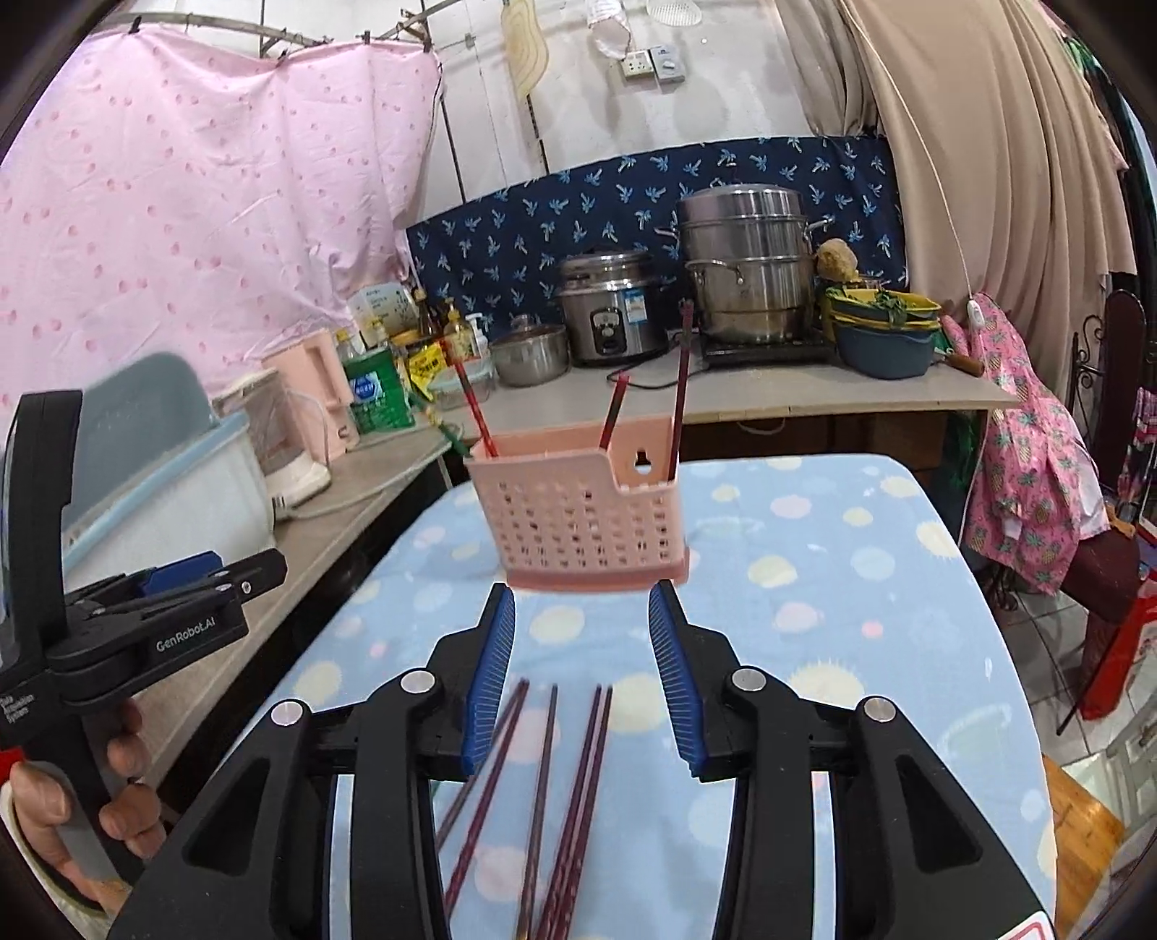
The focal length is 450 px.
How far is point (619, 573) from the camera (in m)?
0.407
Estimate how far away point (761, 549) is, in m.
0.414
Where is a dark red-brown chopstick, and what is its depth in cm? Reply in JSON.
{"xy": [524, 683], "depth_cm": 33.5}
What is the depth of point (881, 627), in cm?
28.9
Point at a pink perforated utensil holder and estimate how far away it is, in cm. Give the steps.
Location: (580, 517)
Edge pixels: (488, 521), (679, 498)
Size in pixels = √((679 - 488)² + (521 - 498)²) = 192 px
Actual size ≈ 17.8 cm
Distance from the camera = focal length × actual size / size in pixels = 450 × 17.8 / 192 = 41.7 cm
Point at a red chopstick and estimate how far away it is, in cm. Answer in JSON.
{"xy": [680, 403], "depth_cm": 36.5}
